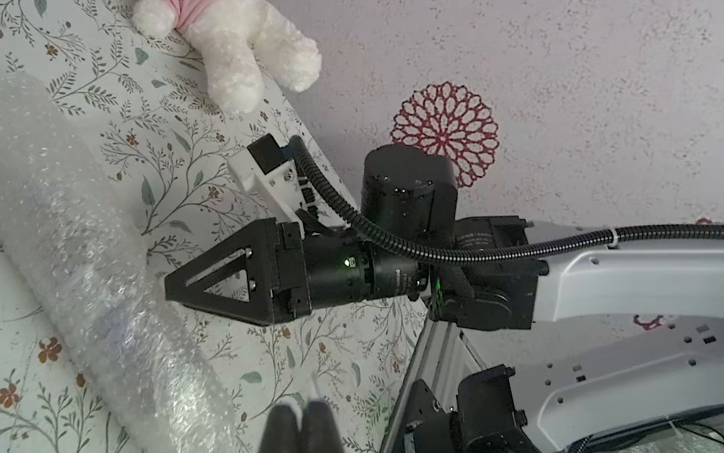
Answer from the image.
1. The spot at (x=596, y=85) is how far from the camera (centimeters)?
Approximately 70.7cm.
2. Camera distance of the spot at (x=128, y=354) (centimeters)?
Approximately 30.6cm.
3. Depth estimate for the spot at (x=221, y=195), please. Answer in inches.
Approximately 20.3in.
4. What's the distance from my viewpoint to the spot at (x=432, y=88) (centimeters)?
Approximately 77.7cm.
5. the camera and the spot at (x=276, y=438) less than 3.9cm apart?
No.
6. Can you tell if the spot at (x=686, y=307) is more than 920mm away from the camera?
No.
